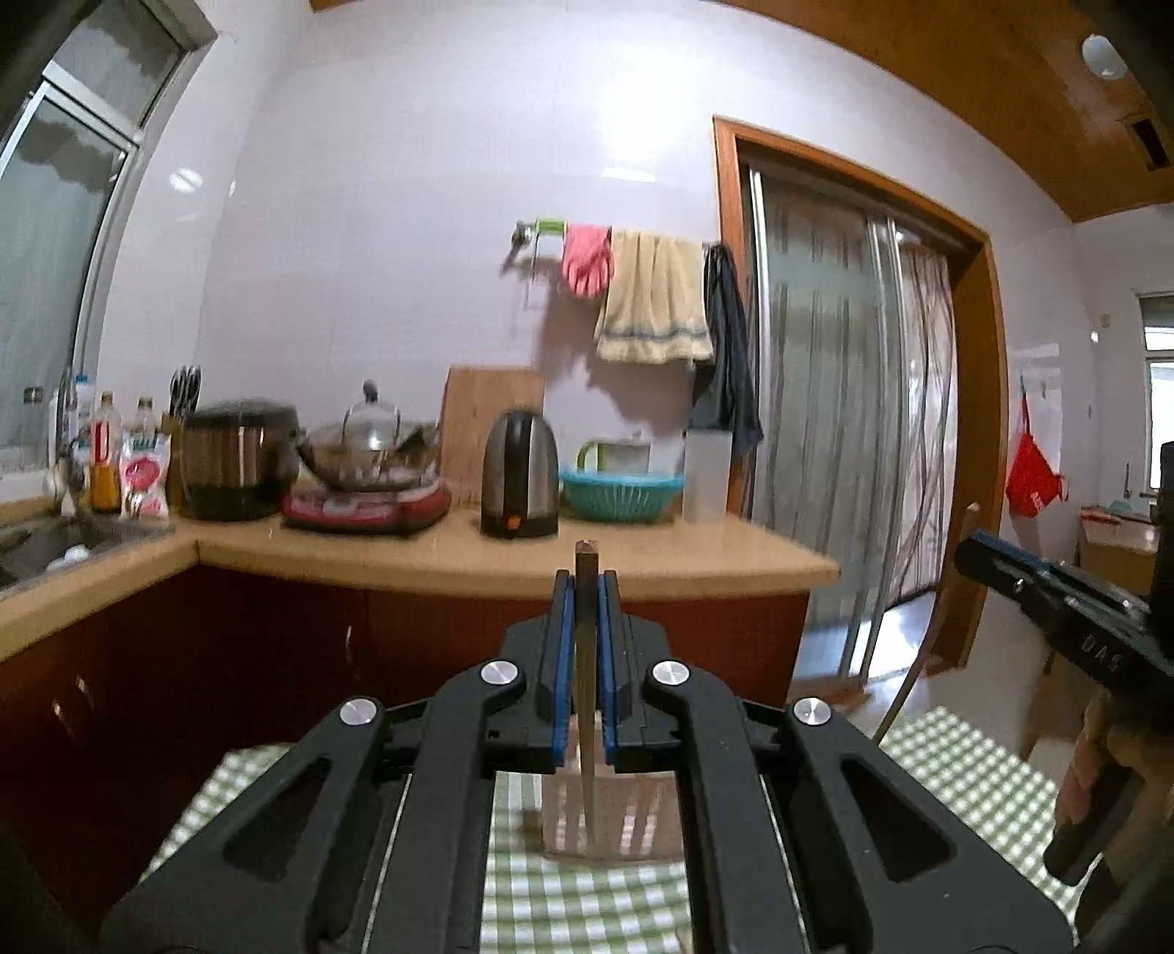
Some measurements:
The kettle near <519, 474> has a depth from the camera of 30.3 inches.
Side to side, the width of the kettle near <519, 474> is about 5.4 inches.
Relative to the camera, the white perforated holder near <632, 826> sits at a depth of 11.4 inches.
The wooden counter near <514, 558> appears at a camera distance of 26.8 inches.
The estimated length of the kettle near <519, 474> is 8.9 inches.
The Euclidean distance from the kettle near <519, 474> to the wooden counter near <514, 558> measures 6.2 inches.
